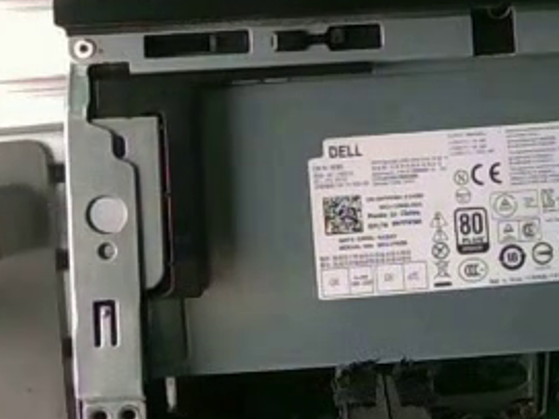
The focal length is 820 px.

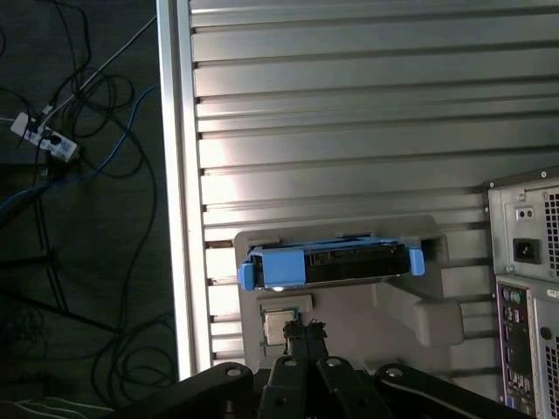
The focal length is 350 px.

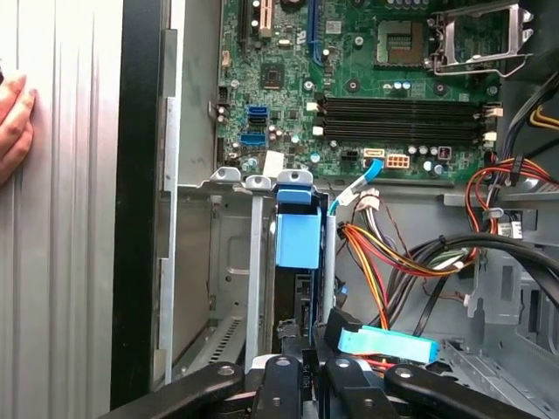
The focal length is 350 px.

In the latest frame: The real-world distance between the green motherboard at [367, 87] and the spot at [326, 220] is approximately 18 cm.
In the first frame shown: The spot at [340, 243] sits 22 cm from the camera.
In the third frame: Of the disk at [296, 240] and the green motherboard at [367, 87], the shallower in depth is the disk.
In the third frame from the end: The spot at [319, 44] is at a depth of 20 cm.
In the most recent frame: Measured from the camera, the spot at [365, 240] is 27 cm away.
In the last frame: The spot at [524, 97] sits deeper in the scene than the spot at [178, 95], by 14 cm.
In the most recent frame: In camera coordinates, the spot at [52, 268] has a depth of 34 cm.
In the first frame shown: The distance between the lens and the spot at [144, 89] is 21 cm.
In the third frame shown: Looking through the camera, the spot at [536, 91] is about 30 cm away.
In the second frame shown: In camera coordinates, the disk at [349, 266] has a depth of 22 cm.
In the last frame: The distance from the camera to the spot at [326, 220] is 18 cm.
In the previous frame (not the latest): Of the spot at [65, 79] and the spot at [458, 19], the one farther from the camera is the spot at [65, 79].
